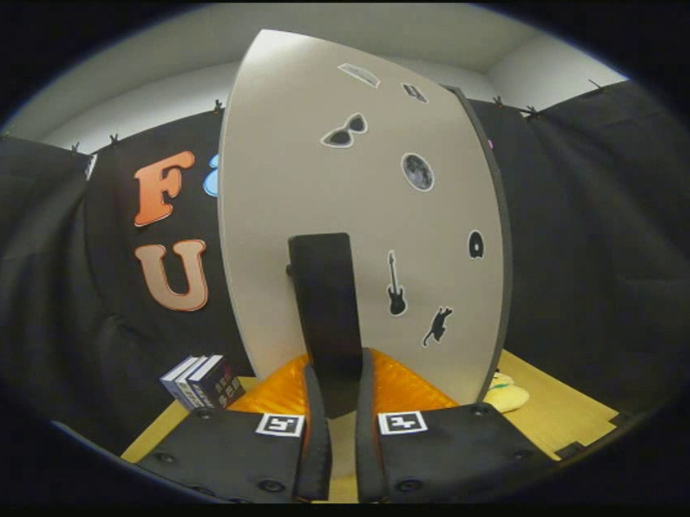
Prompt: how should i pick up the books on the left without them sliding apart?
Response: grip them together firmly from both sides and lift them slowly.

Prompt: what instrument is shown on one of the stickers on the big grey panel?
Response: guitar

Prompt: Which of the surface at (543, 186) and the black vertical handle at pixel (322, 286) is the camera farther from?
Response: The surface at (543, 186)

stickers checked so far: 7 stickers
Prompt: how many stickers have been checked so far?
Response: 7 stickers have been checked so far.

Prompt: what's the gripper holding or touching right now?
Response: a black vertical handle

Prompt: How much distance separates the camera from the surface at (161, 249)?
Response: 880 millimeters

